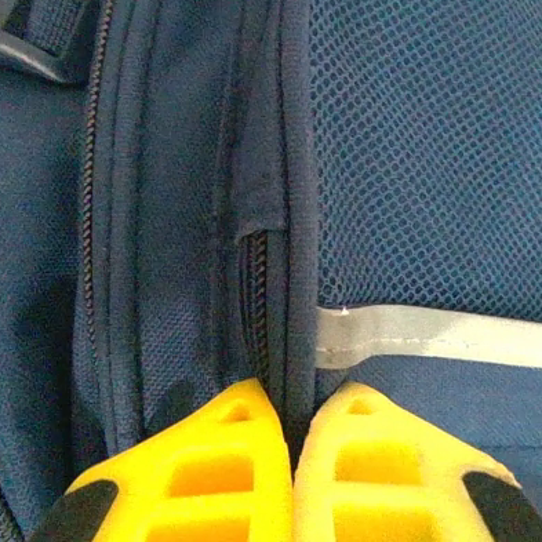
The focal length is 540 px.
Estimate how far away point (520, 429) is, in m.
0.13
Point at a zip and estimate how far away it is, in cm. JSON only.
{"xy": [254, 248], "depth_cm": 9.3}
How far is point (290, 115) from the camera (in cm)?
8.9
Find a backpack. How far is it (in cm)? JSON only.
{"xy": [309, 135], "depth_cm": 9.0}
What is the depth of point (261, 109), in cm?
9.3
